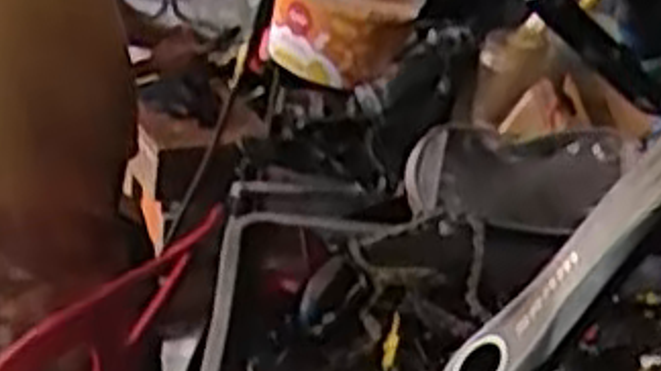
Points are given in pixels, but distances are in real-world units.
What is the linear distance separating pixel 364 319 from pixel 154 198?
140.9 cm

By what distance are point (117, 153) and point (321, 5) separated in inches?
11.75

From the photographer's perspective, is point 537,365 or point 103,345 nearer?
point 537,365

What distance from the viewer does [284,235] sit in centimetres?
102.2

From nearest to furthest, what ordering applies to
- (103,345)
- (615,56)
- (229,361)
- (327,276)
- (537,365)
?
(615,56) → (537,365) → (229,361) → (327,276) → (103,345)

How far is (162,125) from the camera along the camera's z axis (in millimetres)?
2344

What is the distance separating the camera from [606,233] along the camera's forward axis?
0.515 meters

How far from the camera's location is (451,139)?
1.043 m

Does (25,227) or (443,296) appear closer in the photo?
(443,296)

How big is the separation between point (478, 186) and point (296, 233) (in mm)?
153

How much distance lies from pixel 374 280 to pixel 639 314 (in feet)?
0.720

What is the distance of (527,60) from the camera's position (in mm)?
1356

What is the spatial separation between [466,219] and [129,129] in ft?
2.114

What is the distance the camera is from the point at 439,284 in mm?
981

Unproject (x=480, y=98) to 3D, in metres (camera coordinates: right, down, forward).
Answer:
(0.162, -0.093, 1.369)

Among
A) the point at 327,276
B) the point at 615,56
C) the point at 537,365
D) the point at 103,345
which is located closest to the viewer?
the point at 615,56

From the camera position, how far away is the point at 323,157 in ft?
4.170

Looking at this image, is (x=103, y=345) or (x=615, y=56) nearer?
(x=615, y=56)

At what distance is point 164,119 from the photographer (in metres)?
2.347

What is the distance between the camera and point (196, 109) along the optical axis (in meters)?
2.318

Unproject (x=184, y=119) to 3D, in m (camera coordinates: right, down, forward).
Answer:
(-0.270, -0.122, 2.338)

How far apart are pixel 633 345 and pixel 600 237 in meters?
0.495

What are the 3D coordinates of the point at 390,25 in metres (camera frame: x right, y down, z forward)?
(0.069, -0.183, 1.451)
